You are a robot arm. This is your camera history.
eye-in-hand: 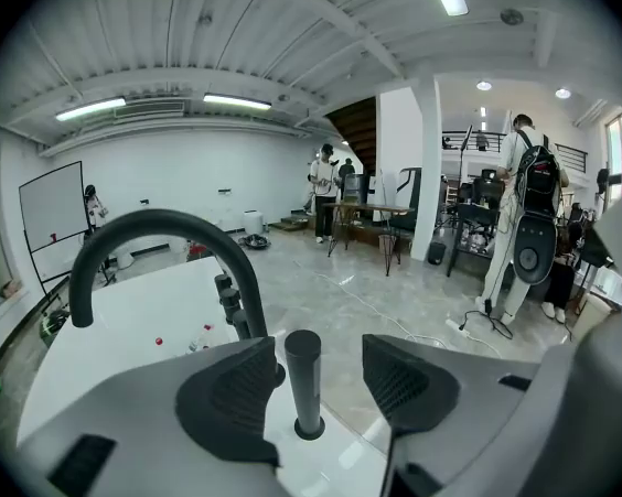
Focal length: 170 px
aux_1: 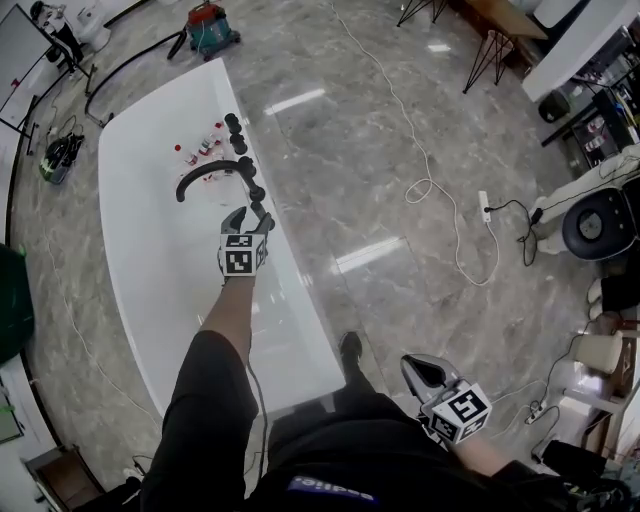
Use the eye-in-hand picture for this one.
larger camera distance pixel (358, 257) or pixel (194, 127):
pixel (194, 127)
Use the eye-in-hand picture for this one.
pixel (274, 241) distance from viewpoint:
3.27 m
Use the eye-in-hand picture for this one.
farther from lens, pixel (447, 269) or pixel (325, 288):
pixel (447, 269)
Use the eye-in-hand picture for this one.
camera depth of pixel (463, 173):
5.26 m
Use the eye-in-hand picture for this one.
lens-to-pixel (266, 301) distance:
1.45 m
